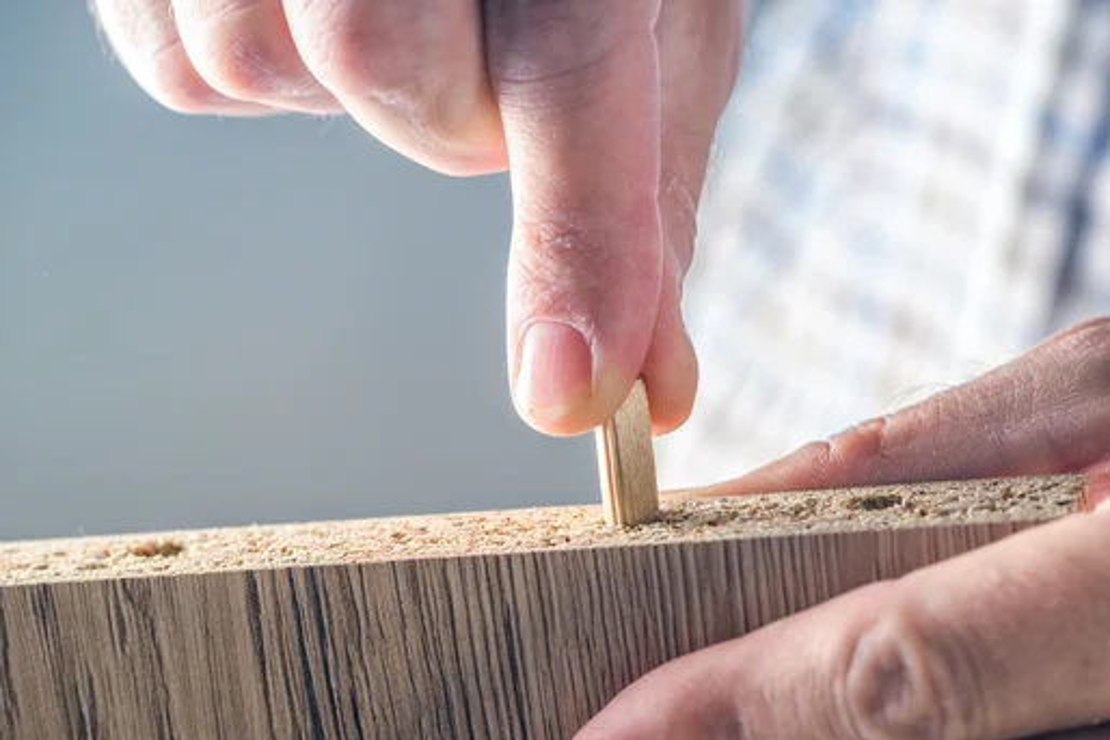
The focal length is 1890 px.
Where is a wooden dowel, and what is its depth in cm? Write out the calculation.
Location: (629, 462)
Edge pixels: (627, 525), (638, 380)
Size in the image = √((638 − 627)² + (525 − 380)²) = 145 px
Physical size ≈ 2.0 cm
Depth = focal length × physical size ÷ size in the image = 1890 × 2.0 ÷ 145 = 26.1 cm
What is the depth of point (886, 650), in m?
0.219
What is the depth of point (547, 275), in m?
0.267
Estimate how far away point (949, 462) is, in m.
0.278
